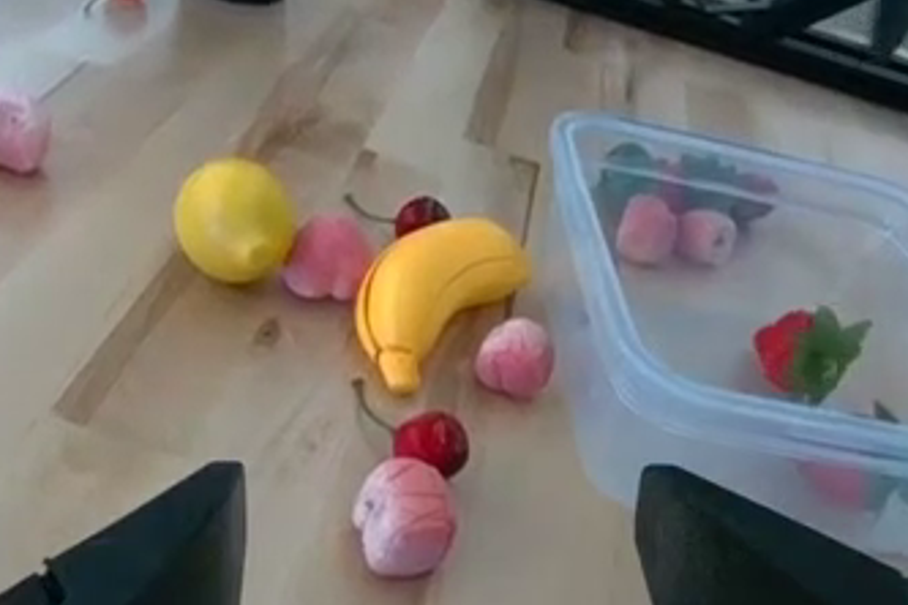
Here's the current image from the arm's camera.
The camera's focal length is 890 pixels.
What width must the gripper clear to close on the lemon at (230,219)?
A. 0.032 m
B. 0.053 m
B
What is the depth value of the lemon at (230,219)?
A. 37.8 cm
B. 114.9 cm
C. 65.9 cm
A
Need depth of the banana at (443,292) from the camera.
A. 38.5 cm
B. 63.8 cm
A
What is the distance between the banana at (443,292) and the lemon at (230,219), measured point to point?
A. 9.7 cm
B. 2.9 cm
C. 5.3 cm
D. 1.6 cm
A
